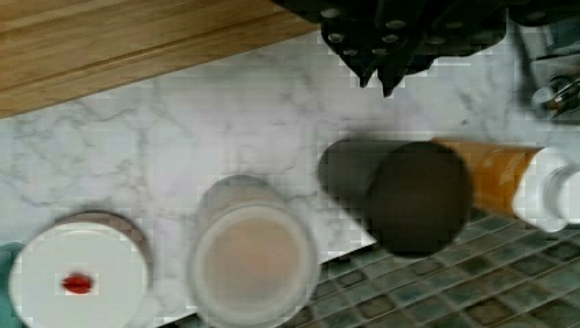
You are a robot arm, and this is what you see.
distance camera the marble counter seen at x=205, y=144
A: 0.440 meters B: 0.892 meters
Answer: A
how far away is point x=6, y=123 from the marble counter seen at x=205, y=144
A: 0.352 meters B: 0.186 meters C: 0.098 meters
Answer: B
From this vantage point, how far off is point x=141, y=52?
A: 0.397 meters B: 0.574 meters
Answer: A
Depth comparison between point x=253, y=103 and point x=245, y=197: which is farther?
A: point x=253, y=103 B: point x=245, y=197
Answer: A
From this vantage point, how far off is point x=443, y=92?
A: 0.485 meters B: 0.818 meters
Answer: A
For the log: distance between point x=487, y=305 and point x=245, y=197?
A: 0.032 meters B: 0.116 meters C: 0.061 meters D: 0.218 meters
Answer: D
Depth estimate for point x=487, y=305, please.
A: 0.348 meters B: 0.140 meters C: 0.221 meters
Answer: A
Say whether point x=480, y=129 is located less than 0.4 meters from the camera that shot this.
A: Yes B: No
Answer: B
